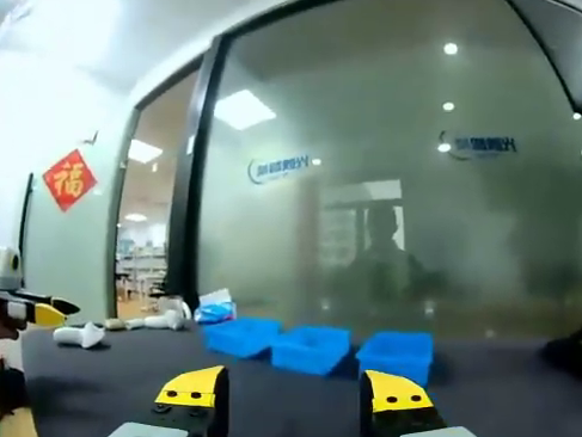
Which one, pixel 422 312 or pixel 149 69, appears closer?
pixel 422 312

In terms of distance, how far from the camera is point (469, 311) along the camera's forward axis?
48.4 cm

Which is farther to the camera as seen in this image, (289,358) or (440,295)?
(440,295)

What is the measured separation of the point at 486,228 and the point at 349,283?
15.90 inches

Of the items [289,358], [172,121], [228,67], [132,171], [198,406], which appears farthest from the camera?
[132,171]

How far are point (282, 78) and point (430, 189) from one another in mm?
719

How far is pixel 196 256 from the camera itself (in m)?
1.005

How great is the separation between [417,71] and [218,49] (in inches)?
44.19

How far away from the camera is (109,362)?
0.323 meters

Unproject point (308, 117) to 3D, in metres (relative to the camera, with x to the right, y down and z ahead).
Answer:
(0.059, -0.349, 0.822)

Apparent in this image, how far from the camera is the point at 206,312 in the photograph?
758 millimetres

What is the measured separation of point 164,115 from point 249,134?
0.982 m

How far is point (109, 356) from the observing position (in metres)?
0.352

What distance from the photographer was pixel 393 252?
61.4 cm

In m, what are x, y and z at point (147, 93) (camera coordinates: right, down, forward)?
(-1.109, -1.019, 1.582)

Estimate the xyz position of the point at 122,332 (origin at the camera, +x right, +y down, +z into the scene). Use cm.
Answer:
(-46.3, 29.1, 52.3)

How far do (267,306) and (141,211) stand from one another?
116.8 centimetres

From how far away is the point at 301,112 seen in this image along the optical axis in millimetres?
843

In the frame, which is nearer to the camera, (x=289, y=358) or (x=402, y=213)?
(x=289, y=358)

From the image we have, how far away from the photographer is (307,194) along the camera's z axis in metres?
0.776

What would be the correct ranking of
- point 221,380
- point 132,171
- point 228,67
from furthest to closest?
point 132,171
point 228,67
point 221,380

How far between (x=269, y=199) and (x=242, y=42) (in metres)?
1.008

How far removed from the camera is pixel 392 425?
54 millimetres
